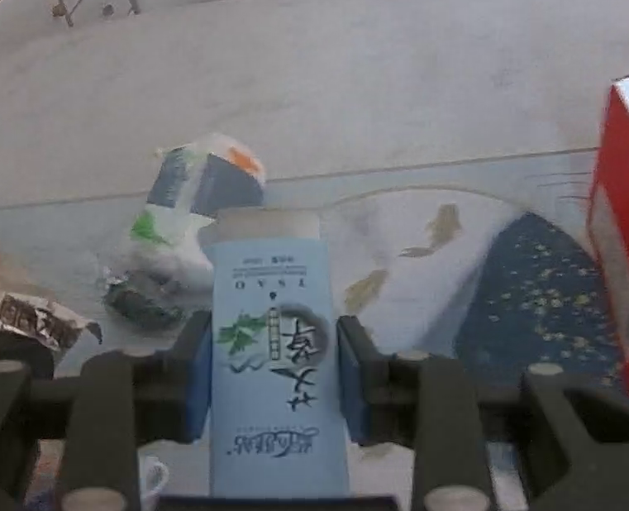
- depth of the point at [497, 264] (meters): 0.365
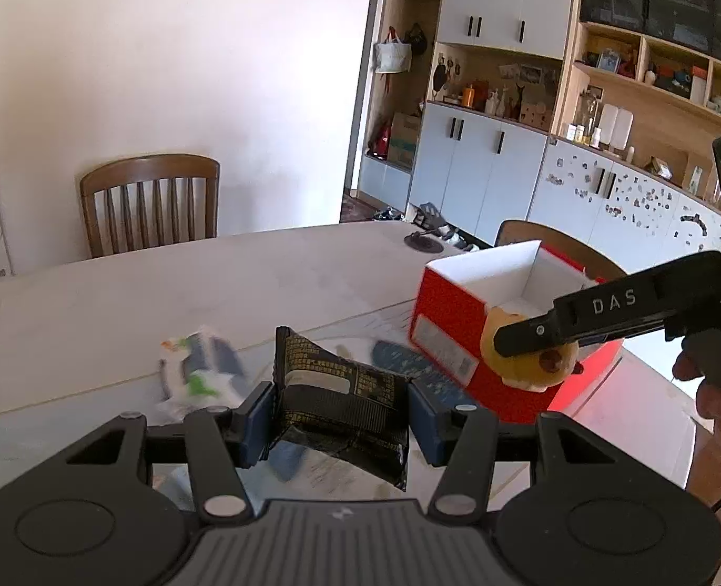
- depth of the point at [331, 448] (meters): 0.129
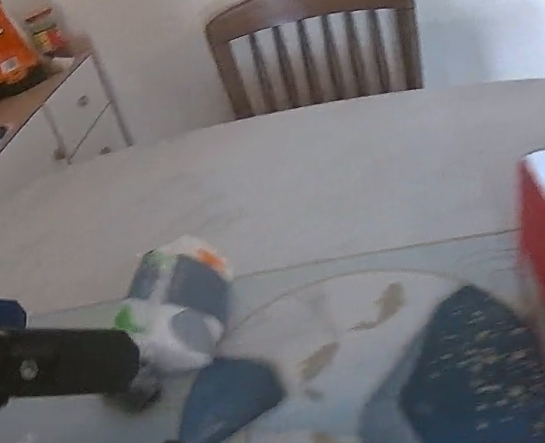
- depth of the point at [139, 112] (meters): 1.414
